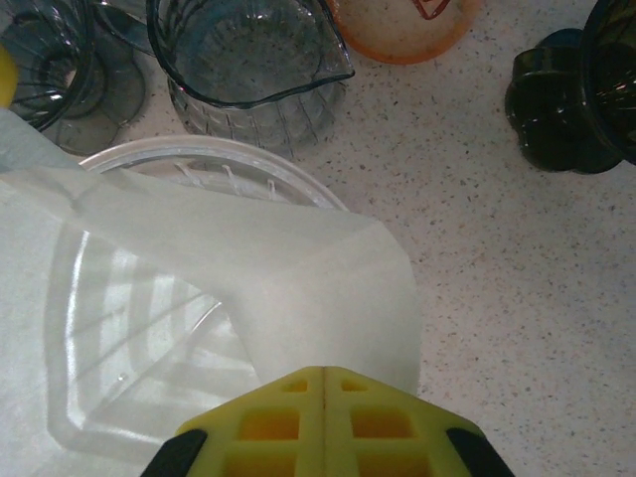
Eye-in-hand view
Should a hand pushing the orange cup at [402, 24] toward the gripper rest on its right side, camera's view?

Yes

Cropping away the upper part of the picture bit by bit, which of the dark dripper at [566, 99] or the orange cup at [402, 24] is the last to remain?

The dark dripper

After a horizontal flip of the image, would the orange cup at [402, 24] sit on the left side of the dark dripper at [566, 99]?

No

